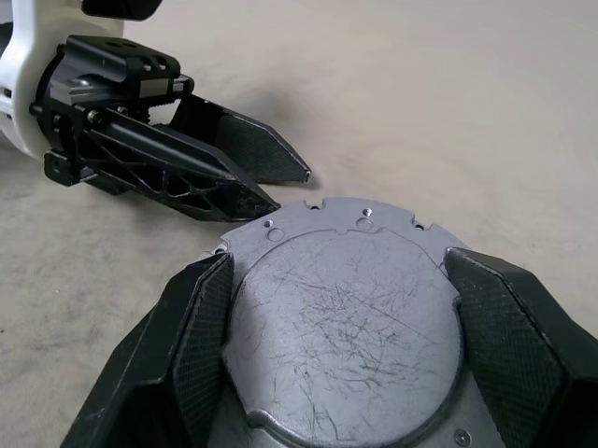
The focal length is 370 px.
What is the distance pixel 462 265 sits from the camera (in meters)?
0.091

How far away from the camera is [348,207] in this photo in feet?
0.372

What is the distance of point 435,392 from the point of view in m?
0.076

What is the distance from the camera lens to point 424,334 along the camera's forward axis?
85mm

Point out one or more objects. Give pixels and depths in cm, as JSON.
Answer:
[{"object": "round dull-grey metal disc", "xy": [346, 346], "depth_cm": 8.3}]

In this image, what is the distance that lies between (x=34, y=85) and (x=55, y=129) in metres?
0.019

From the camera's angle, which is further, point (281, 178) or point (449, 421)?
point (281, 178)

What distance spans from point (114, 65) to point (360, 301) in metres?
0.116

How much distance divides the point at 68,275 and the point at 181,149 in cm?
6.6

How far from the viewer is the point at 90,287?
137 millimetres

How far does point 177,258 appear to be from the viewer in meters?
0.145

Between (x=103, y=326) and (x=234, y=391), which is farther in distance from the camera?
(x=103, y=326)

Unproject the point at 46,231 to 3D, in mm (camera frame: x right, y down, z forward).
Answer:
(-103, 3, 154)

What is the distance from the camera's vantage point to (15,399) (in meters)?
0.110

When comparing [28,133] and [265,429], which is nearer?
[265,429]

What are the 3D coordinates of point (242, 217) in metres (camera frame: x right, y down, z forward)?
(-0.018, -0.003, 0.131)

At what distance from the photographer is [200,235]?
0.154 metres

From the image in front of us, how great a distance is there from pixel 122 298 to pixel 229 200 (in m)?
0.052
